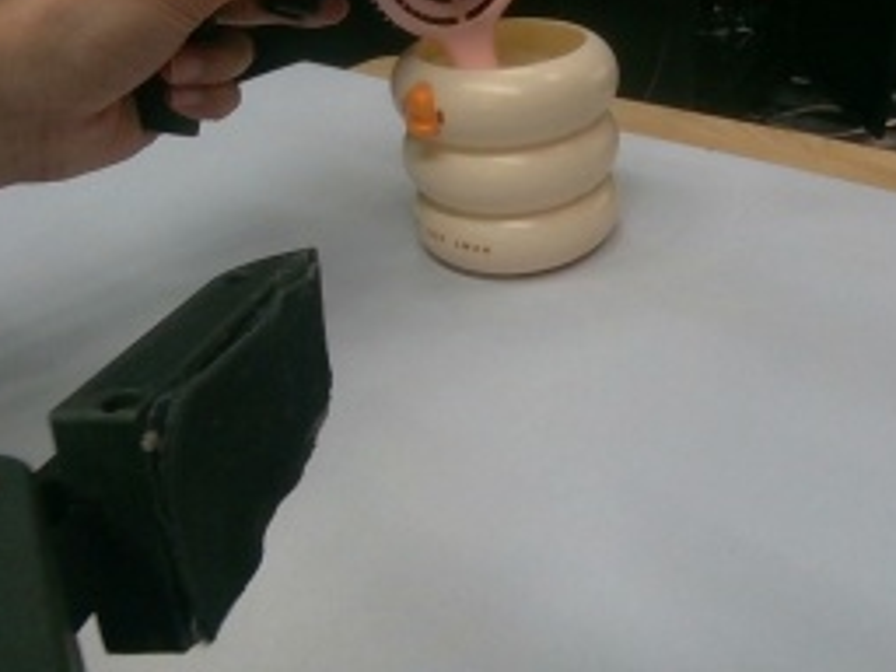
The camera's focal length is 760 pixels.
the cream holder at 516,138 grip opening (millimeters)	96
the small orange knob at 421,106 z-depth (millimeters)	314
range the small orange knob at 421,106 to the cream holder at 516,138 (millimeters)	41
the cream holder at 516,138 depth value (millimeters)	317
